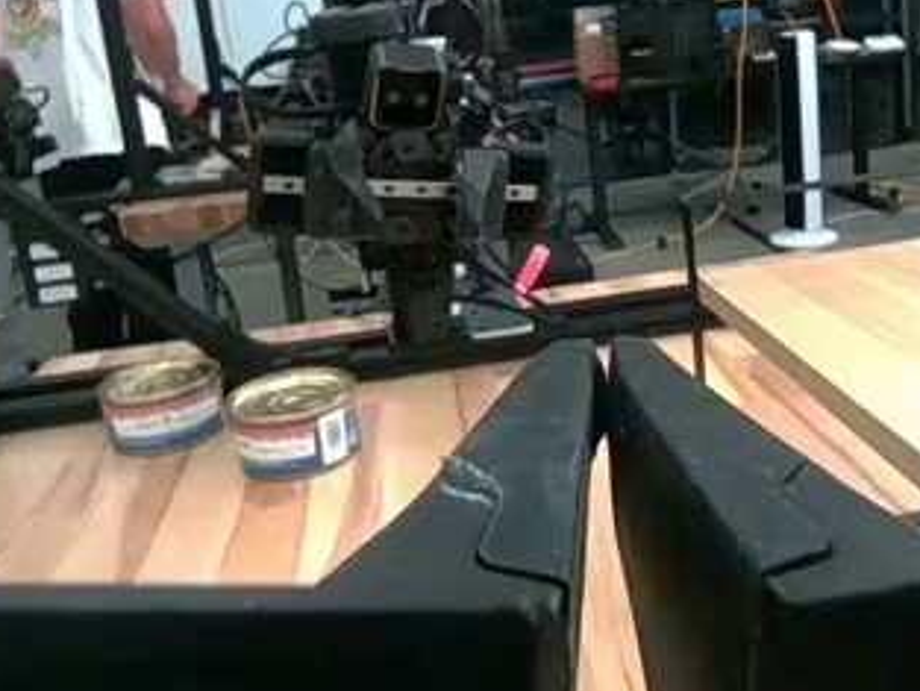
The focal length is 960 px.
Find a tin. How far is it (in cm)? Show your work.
Pixel: (295, 407)
Endpoints: (235, 428), (358, 418)
Size in the image = √((358 - 235)² + (428 - 418)²) = 123 px
True size ≈ 7.6 cm
Distance from the camera = focal length · true size / size in the image = 960 · 7.6 / 123 = 59.3 cm
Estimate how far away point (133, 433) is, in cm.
64.9
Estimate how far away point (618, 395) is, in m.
0.09
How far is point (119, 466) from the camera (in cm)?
62.6
